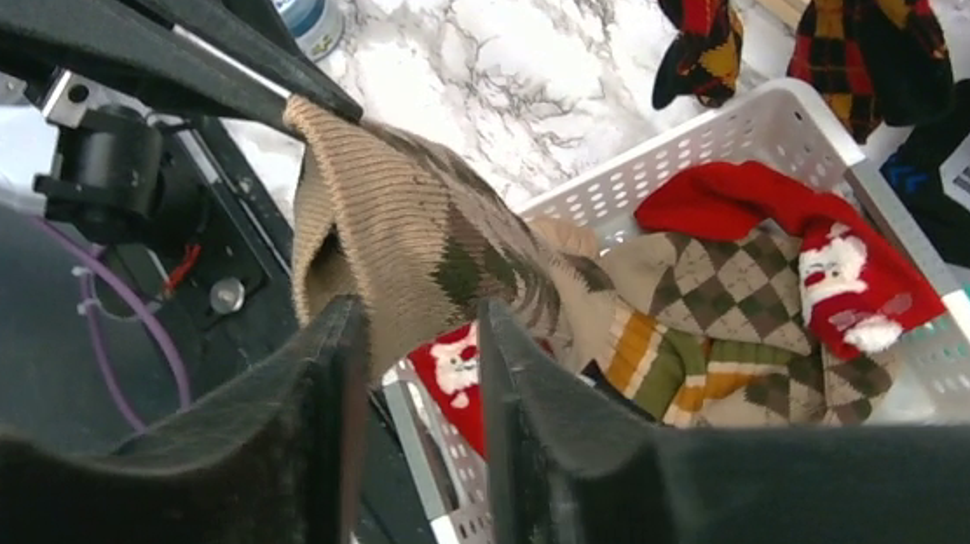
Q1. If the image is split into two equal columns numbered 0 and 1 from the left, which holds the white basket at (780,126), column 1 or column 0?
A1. column 1

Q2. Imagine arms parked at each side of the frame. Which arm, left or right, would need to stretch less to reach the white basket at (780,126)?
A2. right

